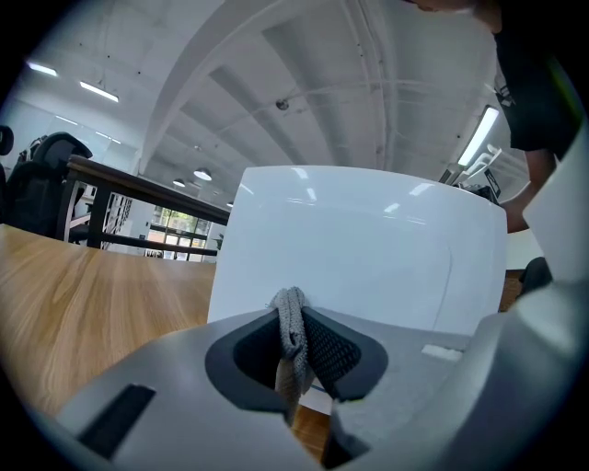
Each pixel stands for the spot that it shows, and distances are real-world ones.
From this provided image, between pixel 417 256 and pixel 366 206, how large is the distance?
0.055 m

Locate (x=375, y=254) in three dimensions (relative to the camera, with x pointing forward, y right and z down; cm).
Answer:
(9.5, 6.2, 1.4)

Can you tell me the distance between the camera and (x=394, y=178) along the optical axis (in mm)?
99

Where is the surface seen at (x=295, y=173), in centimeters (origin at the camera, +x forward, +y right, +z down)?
(13.5, 0.2, -6.4)

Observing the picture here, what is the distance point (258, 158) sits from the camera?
4.586 meters

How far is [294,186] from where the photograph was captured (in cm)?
13.2

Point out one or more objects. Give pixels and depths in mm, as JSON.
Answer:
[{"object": "white microwave", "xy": [360, 247], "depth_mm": 101}, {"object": "grey knitted cloth", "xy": [291, 325], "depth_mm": 85}]

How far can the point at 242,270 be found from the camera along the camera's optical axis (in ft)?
0.447

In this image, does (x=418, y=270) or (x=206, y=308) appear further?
(x=206, y=308)

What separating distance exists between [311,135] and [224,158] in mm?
3606

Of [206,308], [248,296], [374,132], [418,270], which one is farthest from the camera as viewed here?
[374,132]

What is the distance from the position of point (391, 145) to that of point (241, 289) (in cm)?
374.4

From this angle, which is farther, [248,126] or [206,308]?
[248,126]

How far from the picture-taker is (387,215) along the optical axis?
9.7cm

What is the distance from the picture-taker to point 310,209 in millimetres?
122

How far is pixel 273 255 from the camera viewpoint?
0.126 metres

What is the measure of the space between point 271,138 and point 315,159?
1.472 m

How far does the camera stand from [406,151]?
7.641 ft
